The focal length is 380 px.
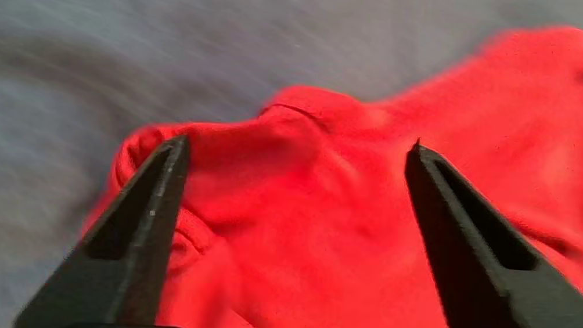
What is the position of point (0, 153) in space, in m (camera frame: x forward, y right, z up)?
(0.107, -0.087, 0.003)

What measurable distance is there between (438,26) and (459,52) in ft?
0.069

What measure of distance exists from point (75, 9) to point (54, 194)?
5.8 centimetres

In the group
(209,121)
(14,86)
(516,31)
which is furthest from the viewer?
(516,31)

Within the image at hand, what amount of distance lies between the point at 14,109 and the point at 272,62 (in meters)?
0.090

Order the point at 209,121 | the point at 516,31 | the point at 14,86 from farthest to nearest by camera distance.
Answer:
the point at 516,31 → the point at 209,121 → the point at 14,86

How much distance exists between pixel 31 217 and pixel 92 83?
4.7 centimetres

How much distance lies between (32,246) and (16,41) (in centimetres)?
6.3

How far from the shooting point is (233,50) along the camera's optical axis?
141 millimetres

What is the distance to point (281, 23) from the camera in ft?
0.490

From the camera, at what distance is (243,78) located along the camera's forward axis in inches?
5.69

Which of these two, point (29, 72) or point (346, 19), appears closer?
point (29, 72)

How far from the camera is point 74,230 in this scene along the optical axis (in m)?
0.122

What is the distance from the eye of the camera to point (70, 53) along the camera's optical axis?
112 mm

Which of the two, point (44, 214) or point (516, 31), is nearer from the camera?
point (44, 214)

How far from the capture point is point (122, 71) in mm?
121

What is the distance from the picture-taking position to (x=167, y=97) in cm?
13.0

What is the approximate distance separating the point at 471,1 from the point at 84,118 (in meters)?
0.194

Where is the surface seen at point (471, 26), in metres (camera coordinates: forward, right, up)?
(0.204, 0.095, 0.072)

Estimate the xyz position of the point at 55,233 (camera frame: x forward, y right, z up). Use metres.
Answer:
(0.119, -0.078, -0.023)

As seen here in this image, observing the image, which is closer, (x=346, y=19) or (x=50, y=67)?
(x=50, y=67)

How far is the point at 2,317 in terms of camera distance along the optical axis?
0.371 feet

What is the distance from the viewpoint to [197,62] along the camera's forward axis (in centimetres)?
13.4
